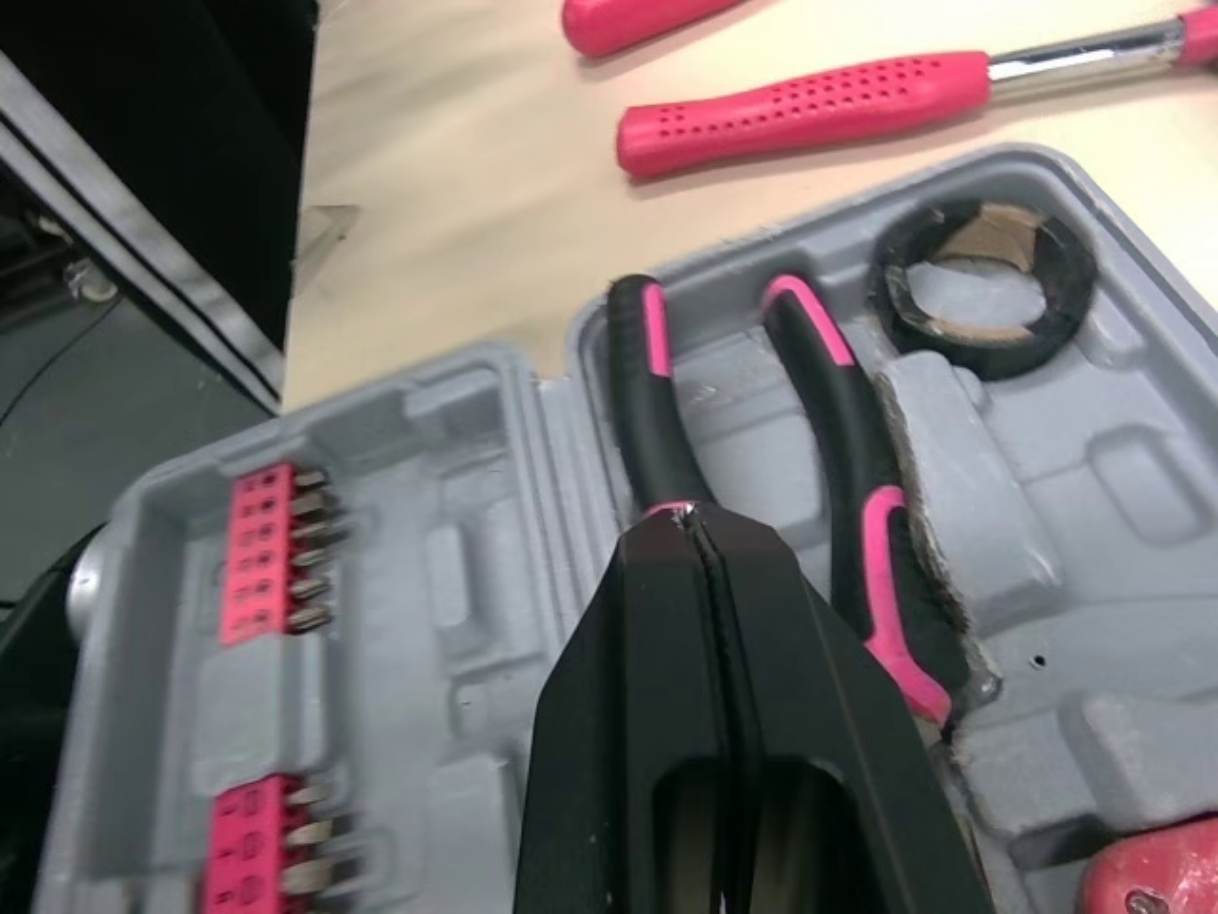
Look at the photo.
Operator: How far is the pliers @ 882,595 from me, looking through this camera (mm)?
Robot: approximately 128 millimeters
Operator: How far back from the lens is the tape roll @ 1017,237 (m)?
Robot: approximately 0.171 meters
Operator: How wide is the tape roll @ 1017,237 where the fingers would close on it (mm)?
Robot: approximately 44 millimeters
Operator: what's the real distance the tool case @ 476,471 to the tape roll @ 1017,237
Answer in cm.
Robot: approximately 13.9 centimeters
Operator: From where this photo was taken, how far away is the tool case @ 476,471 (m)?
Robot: approximately 0.187 meters
